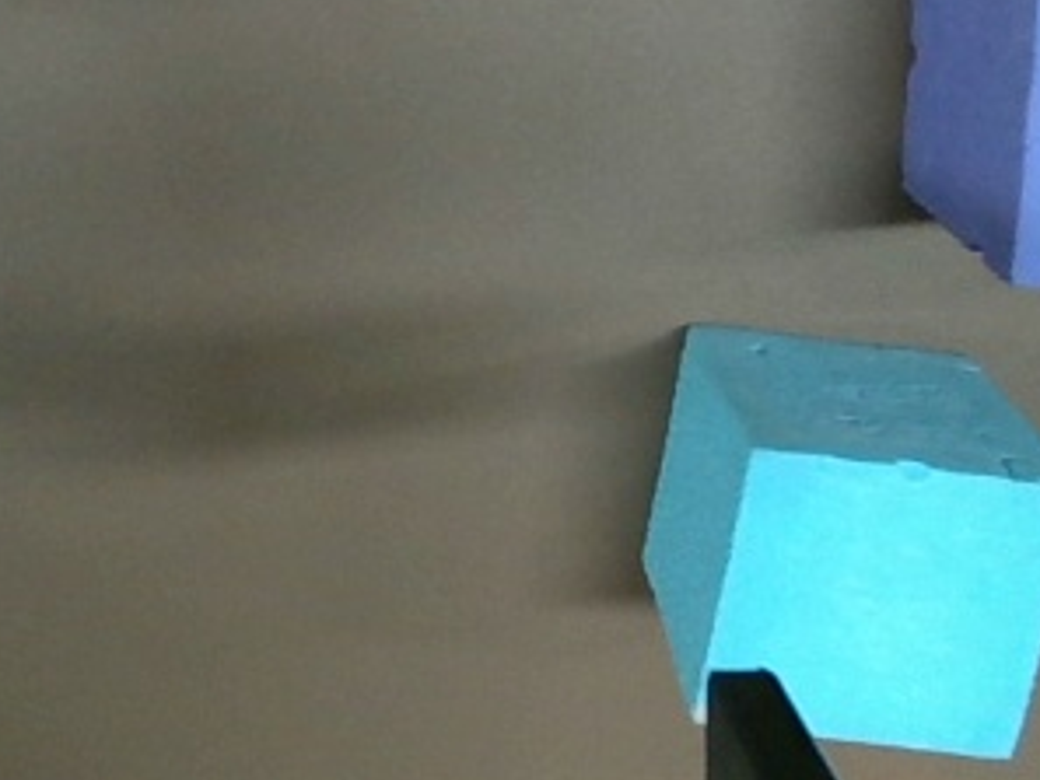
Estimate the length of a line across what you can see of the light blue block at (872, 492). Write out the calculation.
Physical size ≈ 8.0 cm
Edge pixels: (832, 738), (897, 348)
Size in the image = √((897 - 832)² + (738 - 348)²) = 395 px
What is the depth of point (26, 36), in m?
0.275
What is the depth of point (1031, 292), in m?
0.287
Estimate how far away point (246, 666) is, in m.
0.318
